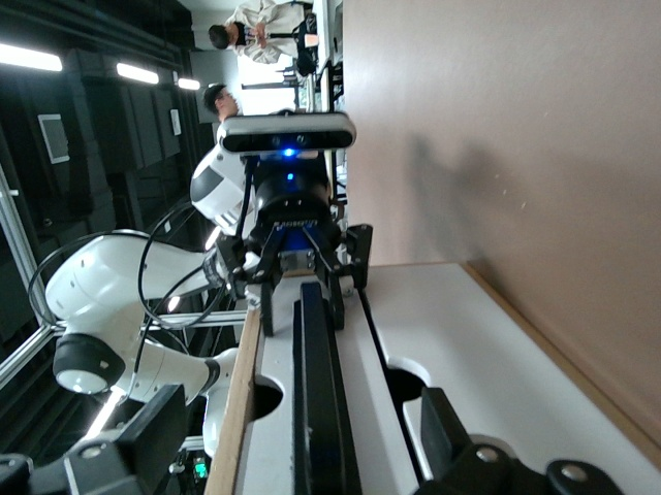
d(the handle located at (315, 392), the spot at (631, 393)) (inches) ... 6.2
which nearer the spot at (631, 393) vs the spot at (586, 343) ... spot at (631, 393)
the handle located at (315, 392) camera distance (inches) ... 6.8
